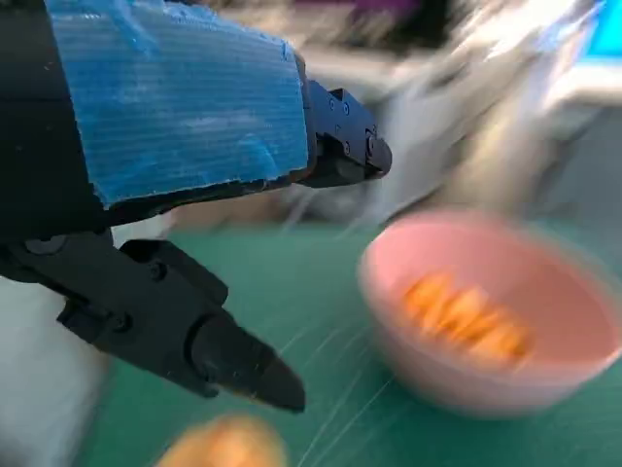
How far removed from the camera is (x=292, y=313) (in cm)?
39.7

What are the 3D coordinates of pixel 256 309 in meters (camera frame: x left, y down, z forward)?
(0.056, 0.077, 0.399)

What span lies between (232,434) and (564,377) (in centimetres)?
20.7

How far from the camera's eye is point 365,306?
1.355ft

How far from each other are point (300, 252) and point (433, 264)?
0.176m

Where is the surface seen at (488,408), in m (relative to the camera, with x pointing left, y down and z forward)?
(-0.123, 0.118, 0.259)

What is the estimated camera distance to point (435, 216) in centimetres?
38.7

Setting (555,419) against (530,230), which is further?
(530,230)

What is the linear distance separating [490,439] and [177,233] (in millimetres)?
423

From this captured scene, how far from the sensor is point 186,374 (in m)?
0.085

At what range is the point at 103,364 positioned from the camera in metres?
0.328

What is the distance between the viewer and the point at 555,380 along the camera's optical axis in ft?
0.741

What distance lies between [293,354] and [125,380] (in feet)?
0.469

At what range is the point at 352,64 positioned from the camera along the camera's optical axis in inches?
48.23

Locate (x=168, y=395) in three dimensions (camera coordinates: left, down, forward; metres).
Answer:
(0.114, 0.129, 0.307)

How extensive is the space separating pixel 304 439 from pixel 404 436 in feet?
0.251

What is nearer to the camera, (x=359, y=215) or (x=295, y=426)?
(x=295, y=426)

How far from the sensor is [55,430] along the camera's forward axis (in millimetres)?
275

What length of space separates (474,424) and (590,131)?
89.2 cm

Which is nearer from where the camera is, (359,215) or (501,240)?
(501,240)

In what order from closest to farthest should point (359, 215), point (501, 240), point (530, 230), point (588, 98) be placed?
point (501, 240) → point (530, 230) → point (588, 98) → point (359, 215)

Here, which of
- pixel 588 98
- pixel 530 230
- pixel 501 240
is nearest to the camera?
pixel 501 240

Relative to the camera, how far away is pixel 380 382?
0.330 m
